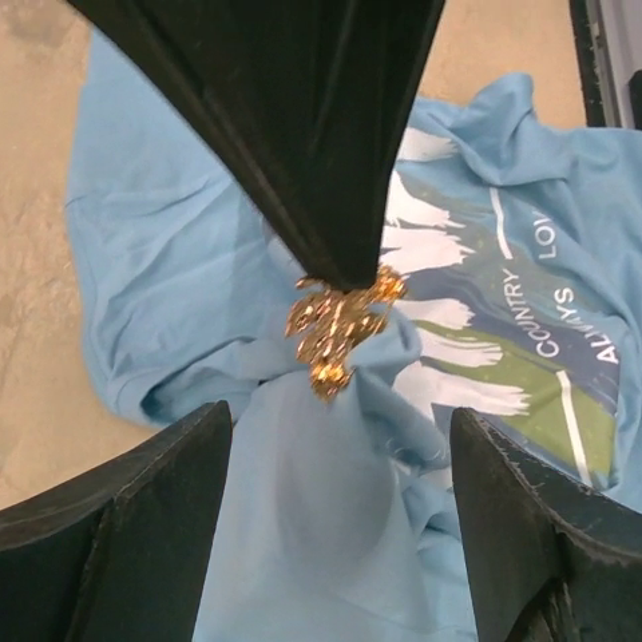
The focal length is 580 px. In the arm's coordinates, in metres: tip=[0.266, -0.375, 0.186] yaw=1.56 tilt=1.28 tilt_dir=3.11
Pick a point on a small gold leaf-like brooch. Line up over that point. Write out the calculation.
Small gold leaf-like brooch: pixel (331, 314)
Going straight down, the gripper lands at: (324, 507)
Error right in the image: about -0.004 m
Error up in the image: about 0.022 m
Image right, in the arm's axes = (cos(yaw), sin(yaw)) = (cos(1.56), sin(1.56)) = (0.011, 1.000)
Image up, in the arm's axes = (-sin(yaw), cos(yaw)) = (-1.000, 0.011)
Move = error right * image right + error up * image up = -0.004 * (0.011, 1.000) + 0.022 * (-1.000, 0.011) = (-0.022, -0.004) m
Goal = tip + move = (0.266, -0.375) + (-0.022, -0.004) = (0.244, -0.379) m
Distance to move = sqrt((-0.022)^2 + (-0.004)^2) = 0.022 m
Lined up already (within 0.02 m)? 0.022 >= 0.02, so no
